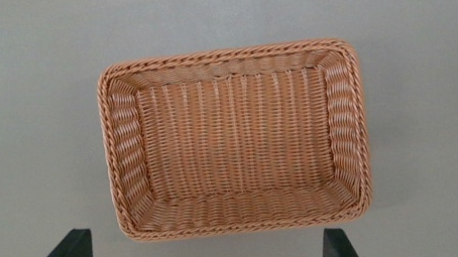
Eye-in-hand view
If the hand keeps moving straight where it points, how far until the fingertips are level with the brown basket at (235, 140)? 40.4 cm
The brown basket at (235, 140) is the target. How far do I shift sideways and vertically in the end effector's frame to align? right by 1.3 cm, down by 4.7 cm
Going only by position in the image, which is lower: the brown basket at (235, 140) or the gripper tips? the gripper tips
